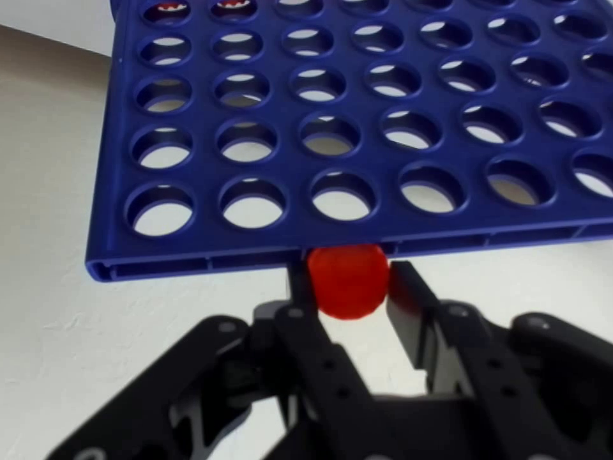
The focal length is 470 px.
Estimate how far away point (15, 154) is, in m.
0.347
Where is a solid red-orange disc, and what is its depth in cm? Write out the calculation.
Pixel: (348, 269)
Edges: (346, 246), (351, 318)
Size in pixels = √((351 − 346)² + (318 − 246)²) = 72 px
Actual size ≈ 2.5 cm
Distance = focal length × actual size ÷ size in pixels = 470 × 2.5 ÷ 72 = 16.3 cm
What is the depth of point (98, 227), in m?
0.159
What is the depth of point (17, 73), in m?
0.379
